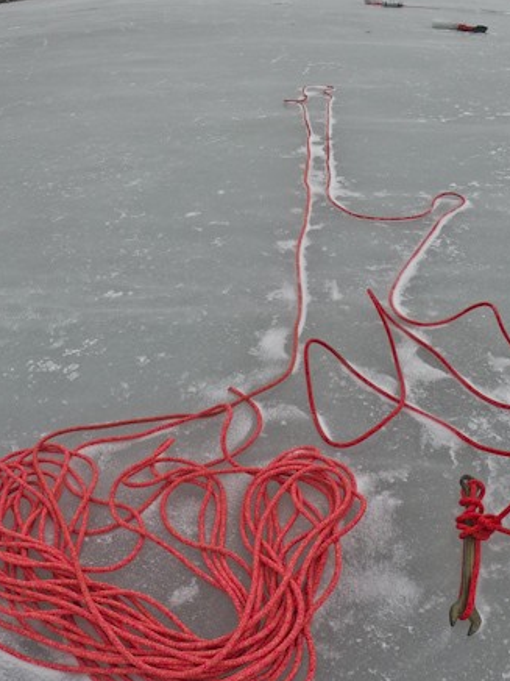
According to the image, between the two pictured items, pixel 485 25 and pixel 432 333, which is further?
pixel 485 25

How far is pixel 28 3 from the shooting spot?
913 inches

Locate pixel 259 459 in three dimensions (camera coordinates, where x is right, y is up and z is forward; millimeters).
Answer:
(18, -324, 2041)

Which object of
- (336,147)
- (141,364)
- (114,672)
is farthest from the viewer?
(336,147)

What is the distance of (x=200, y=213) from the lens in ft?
11.6

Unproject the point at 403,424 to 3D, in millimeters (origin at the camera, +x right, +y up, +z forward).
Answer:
(440, -240, 2114)

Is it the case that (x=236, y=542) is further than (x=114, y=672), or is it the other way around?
(x=236, y=542)

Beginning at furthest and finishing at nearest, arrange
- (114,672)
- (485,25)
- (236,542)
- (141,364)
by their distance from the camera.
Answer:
(485,25), (141,364), (236,542), (114,672)

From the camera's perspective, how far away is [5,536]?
1818mm

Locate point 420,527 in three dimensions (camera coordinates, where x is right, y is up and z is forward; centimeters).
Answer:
(41, -45, 180)

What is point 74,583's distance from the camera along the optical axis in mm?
1704

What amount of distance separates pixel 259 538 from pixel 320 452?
379 mm

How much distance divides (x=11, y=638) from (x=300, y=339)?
124cm

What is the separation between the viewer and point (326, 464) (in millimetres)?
1954

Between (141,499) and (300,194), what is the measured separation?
2.13 m

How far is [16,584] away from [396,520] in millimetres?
894

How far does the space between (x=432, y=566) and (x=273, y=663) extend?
43cm

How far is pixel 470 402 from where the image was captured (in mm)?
2182

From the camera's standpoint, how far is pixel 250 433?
212 cm

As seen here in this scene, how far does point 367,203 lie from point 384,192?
0.19 metres

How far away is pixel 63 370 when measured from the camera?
2.44 meters

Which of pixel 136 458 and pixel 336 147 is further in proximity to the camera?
pixel 336 147

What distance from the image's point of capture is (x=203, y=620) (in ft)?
5.40
